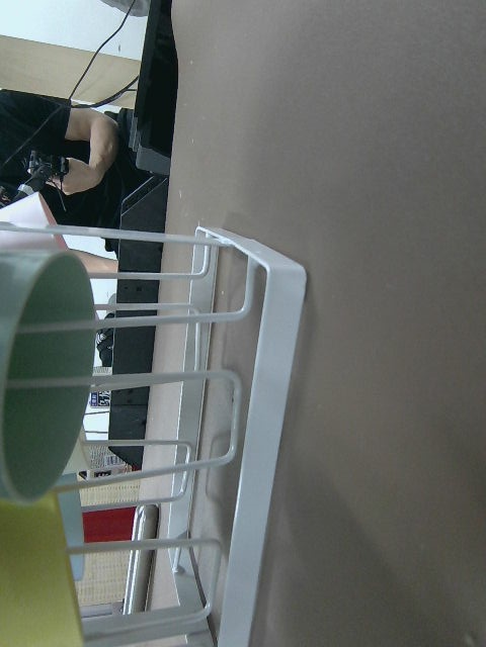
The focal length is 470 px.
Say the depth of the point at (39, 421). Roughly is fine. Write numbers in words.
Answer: sixteen centimetres
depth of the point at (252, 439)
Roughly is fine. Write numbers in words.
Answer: eighteen centimetres
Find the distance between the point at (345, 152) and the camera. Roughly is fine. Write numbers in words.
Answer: fourteen centimetres
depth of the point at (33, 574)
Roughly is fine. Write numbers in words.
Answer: fourteen centimetres
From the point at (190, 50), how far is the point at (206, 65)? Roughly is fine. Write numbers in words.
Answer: seven centimetres
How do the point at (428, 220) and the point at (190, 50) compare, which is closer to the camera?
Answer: the point at (428, 220)
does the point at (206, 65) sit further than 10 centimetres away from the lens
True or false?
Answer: true
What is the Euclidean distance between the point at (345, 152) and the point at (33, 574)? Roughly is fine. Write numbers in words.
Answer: sixteen centimetres
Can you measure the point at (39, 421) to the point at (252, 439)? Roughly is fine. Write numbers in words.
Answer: eight centimetres
